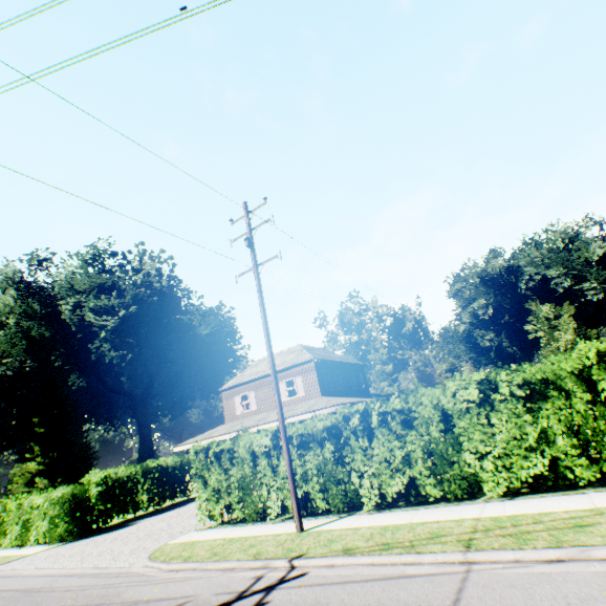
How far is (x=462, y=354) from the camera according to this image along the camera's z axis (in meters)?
57.6

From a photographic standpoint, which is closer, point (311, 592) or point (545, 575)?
point (545, 575)

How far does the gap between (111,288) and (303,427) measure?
46520 mm

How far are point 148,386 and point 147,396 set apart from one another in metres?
2.51

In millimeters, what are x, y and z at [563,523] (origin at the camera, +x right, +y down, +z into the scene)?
(5003, 4242, 6393)

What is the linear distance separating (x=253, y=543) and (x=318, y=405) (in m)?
13.8

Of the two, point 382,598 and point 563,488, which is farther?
point 563,488

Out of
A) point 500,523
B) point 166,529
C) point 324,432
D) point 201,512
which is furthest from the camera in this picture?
point 166,529

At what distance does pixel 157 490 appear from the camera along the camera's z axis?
79.0ft

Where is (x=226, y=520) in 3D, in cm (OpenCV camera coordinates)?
(-325, 938, 1472)

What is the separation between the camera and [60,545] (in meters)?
18.2

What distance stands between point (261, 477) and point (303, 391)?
547 inches

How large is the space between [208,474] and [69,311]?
4374cm

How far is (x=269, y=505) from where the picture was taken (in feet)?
41.7

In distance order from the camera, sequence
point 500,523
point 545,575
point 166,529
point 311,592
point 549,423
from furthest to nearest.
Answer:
point 166,529 > point 549,423 > point 500,523 > point 311,592 > point 545,575

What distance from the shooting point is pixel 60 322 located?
49.1 meters

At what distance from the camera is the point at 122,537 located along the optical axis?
54.5 feet

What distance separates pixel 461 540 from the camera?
22.1 feet

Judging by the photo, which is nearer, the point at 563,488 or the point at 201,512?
the point at 563,488

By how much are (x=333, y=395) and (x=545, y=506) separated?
20.7 m

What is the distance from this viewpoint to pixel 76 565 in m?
12.8

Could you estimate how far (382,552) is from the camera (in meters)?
7.13

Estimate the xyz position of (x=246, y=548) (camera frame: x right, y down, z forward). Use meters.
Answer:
(-1.56, 6.92, 9.62)
